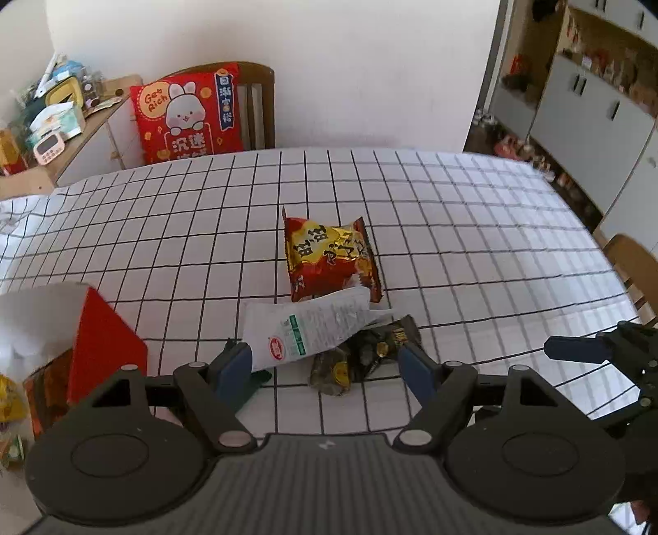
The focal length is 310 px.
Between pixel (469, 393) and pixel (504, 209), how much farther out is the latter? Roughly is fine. 13 in
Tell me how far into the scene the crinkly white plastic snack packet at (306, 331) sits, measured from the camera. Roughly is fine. 9 in
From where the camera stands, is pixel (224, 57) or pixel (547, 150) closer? Pixel (224, 57)
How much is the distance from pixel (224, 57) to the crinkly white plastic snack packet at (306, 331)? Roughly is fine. 39 in
